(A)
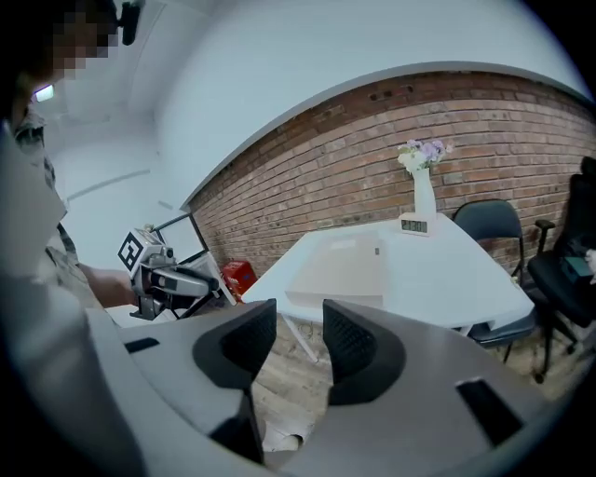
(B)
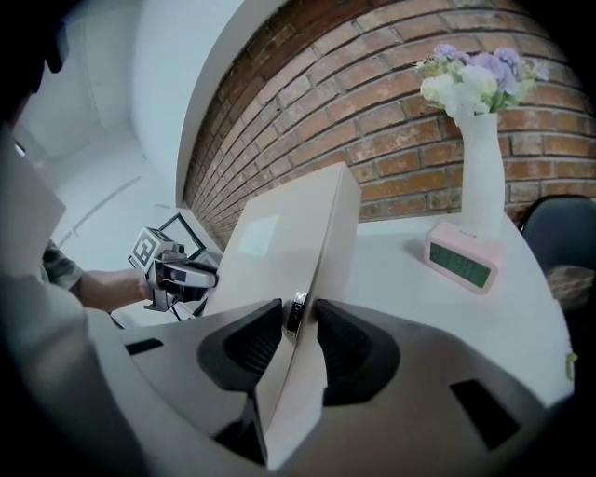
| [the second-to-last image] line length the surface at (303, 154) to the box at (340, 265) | 27.0 in. |
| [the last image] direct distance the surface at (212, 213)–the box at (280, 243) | 54.1 in. |
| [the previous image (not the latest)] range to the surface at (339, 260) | 16.0 in. |
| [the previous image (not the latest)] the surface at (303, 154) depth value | 30.7 in. |
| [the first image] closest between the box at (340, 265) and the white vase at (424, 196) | The box. |
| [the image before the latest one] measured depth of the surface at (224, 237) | 61.3 in. |
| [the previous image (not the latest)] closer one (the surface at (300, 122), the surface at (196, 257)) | The surface at (300, 122). |
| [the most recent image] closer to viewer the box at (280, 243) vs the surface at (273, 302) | The surface at (273, 302). |
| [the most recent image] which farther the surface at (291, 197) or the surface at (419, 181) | The surface at (419, 181). |
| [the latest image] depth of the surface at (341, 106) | 11.1 in. |
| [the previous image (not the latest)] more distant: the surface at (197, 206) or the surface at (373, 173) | The surface at (197, 206). |
